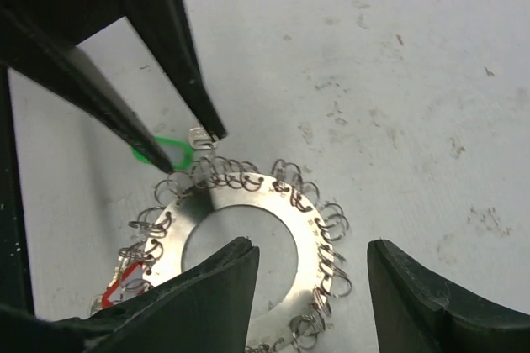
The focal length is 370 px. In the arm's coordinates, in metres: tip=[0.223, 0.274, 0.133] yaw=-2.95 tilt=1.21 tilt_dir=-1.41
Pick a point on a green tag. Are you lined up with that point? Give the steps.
Green tag: pixel (178, 150)
Going straight down, the gripper lands at: (299, 283)
Error right in the picture: about -0.100 m
Error up in the picture: about 0.104 m
Picture right, in the arm's axes = (cos(yaw), sin(yaw)) = (cos(-2.95), sin(-2.95)) = (-0.982, -0.190)
Picture up, in the arm's axes = (-sin(yaw), cos(yaw)) = (0.190, -0.982)
Move = error right * picture right + error up * picture up = -0.100 * (-0.982, -0.190) + 0.104 * (0.190, -0.982) = (0.118, -0.083) m
Goal = tip + move = (0.223, 0.274) + (0.118, -0.083) = (0.341, 0.191) m
Length of the move = sqrt(0.118^2 + (-0.083)^2) = 0.144 m
Lined up (within 0.02 m)? 0.144 >= 0.02, so no
